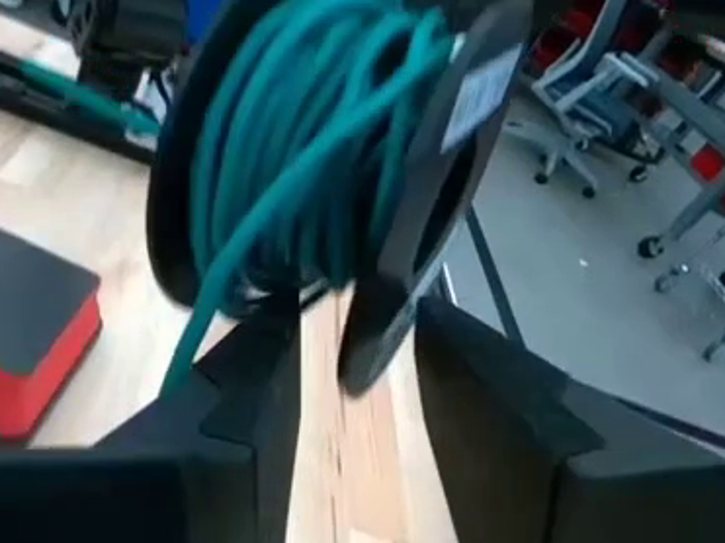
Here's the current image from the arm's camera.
What planar nudge makes the fingers point straight at the black two-flanged spool at column 426, row 215? Report lengths in cm. Shift 0.8 cm right and 2.2 cm up.
The black two-flanged spool at column 426, row 215 is how far from the camera? Report lengths in cm. The depth is 9.3 cm.
